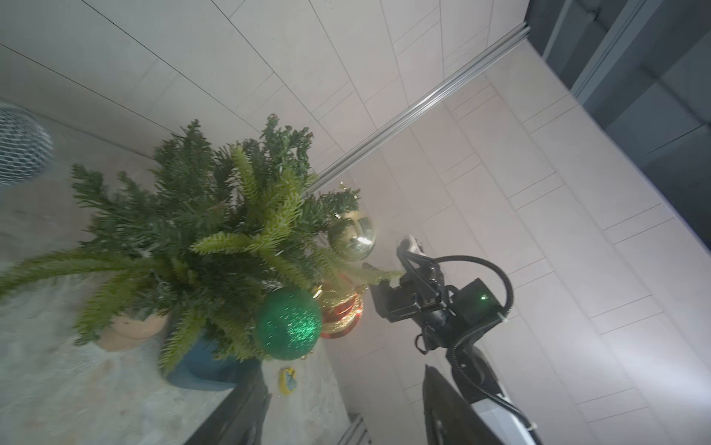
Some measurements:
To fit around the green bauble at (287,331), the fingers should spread 5.0 cm.
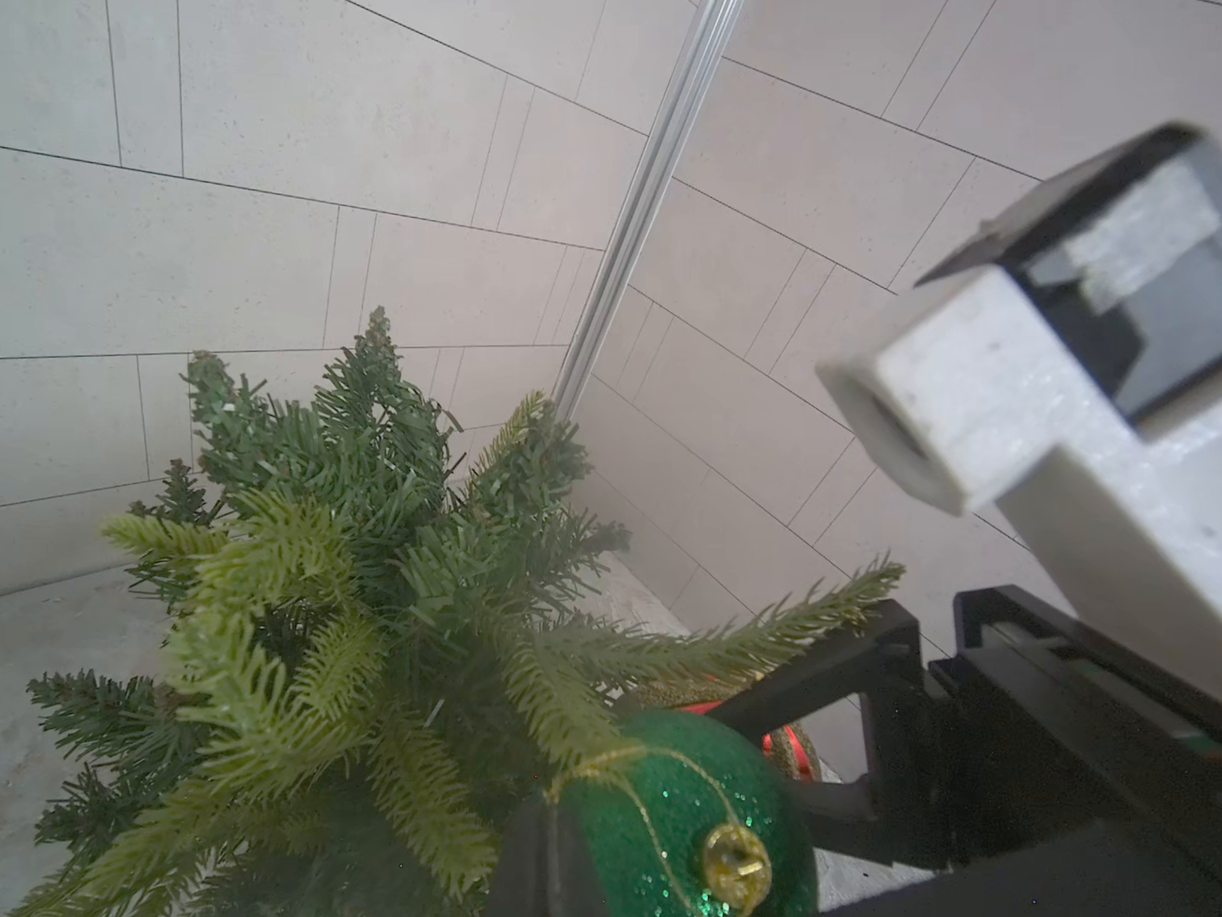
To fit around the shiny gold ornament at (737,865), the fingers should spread 1.2 cm.
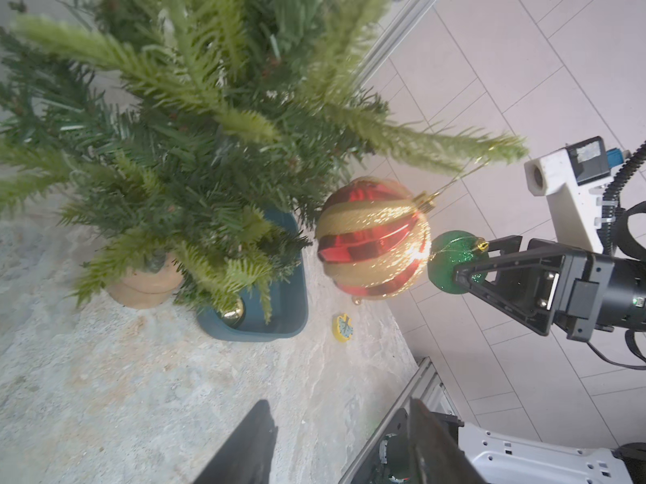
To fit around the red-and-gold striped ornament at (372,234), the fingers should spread 7.1 cm.
